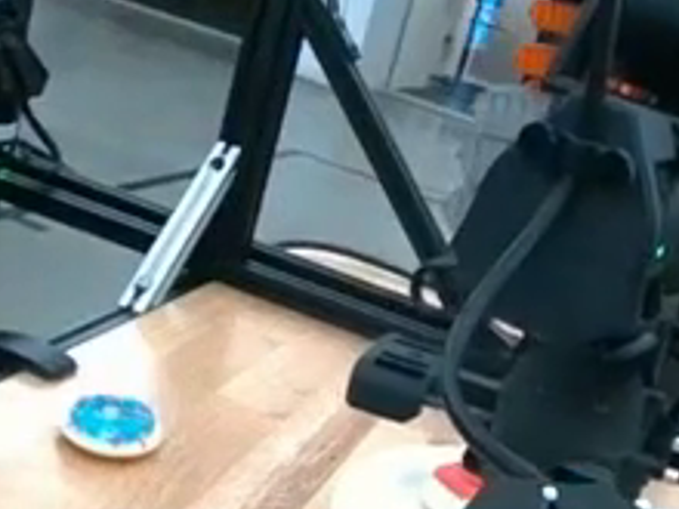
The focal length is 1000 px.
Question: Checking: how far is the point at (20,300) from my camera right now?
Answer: 2780 mm.

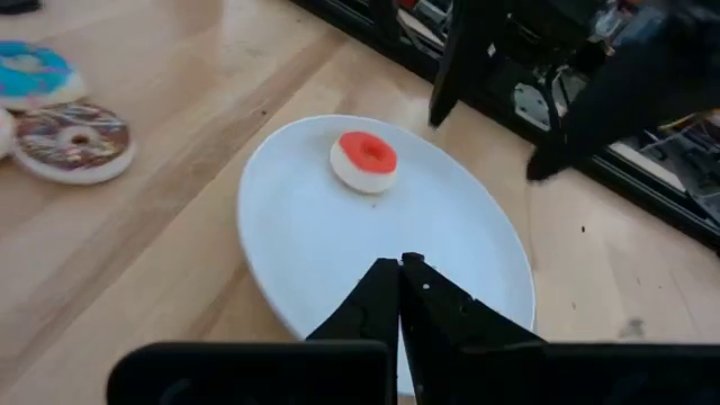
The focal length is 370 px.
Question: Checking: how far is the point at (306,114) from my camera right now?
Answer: 285 mm.

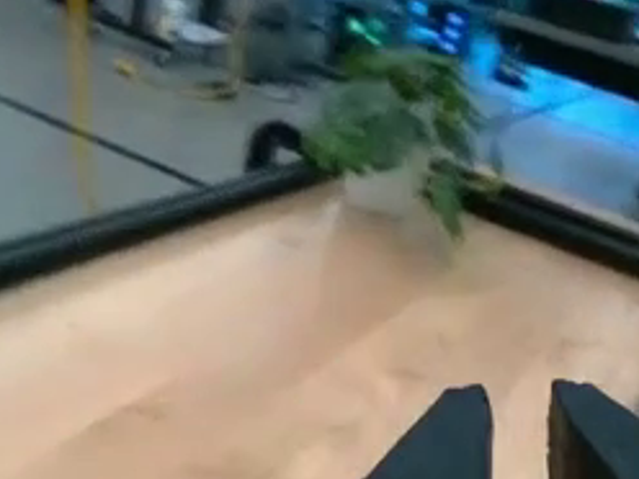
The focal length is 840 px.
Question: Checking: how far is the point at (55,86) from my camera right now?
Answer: 3366 mm.

